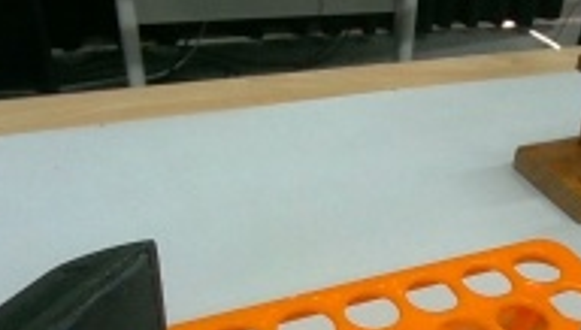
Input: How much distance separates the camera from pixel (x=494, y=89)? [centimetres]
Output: 50.3 centimetres
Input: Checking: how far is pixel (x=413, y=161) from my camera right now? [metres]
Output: 0.397 metres
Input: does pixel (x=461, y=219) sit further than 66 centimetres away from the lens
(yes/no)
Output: No
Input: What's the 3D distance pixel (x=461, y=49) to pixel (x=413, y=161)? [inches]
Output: 83.7 inches
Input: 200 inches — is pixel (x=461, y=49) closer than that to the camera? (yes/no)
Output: Yes
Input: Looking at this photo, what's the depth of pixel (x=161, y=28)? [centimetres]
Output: 224.6 centimetres
